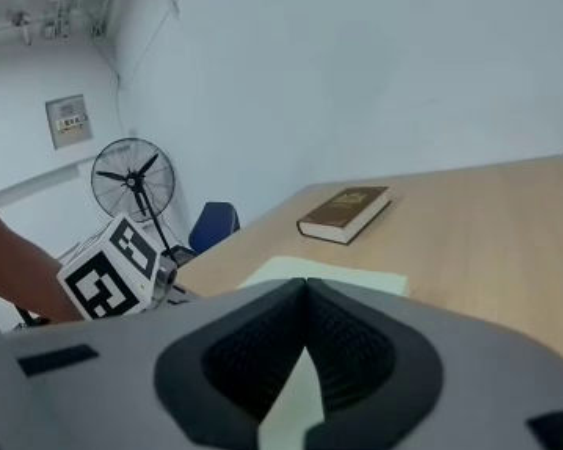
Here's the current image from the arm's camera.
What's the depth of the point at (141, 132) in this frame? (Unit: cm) 228
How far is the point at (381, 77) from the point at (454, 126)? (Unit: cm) 29
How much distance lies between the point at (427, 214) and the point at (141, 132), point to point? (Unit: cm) 276
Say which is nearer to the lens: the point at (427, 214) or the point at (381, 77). point at (427, 214)
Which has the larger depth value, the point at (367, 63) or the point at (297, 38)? point at (297, 38)
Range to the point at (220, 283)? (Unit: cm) 57
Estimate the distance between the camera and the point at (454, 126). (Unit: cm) 58
